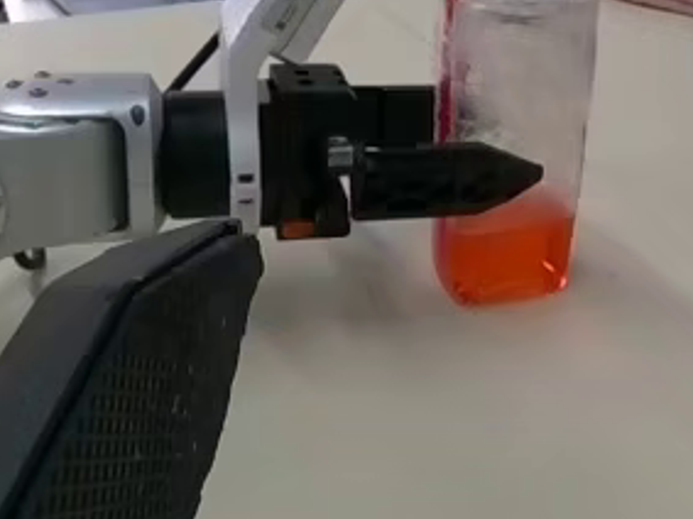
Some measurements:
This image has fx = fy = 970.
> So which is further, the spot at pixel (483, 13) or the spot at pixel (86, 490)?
spot at pixel (483, 13)
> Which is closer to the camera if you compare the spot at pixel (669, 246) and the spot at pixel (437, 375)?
spot at pixel (437, 375)
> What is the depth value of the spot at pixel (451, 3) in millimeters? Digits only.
354
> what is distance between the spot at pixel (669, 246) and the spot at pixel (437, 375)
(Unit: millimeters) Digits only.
145
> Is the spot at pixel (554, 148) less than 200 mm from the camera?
No.
